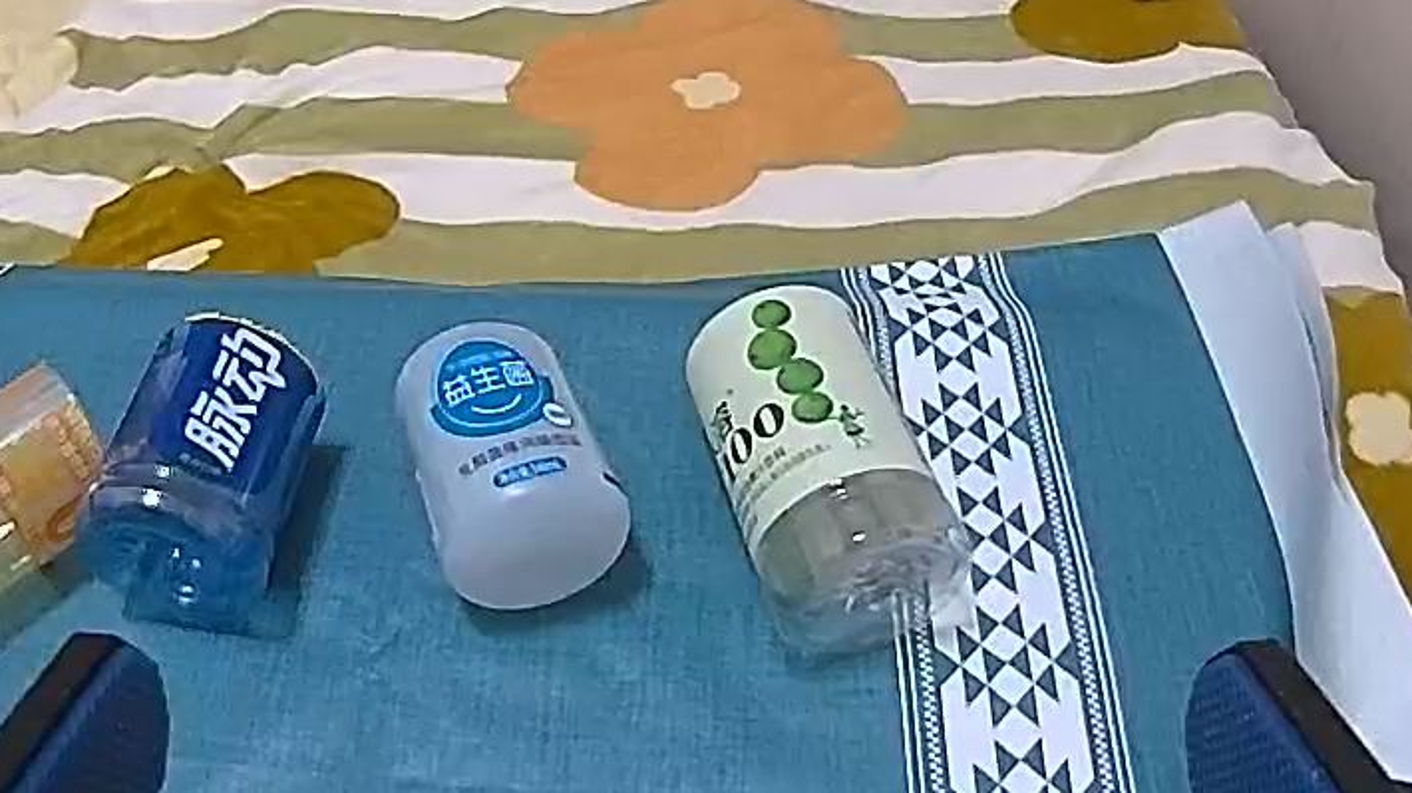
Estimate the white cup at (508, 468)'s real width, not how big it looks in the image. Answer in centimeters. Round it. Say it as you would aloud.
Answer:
five centimetres
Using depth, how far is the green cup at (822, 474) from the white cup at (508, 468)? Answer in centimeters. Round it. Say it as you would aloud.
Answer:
nine centimetres
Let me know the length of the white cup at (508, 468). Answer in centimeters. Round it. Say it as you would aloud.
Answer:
nine centimetres
